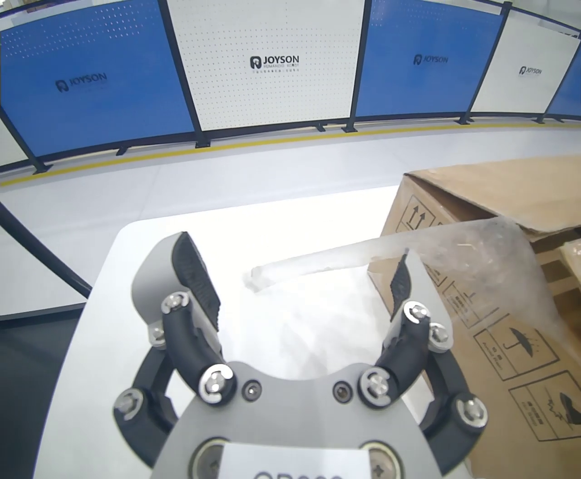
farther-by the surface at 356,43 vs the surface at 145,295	1.61 m
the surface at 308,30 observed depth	1.57 m
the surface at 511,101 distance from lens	2.32 m
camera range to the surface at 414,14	1.61 m
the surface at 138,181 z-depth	1.63 m
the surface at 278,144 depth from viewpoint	2.01 m
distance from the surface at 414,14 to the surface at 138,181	2.59 m
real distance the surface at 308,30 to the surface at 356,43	0.41 m
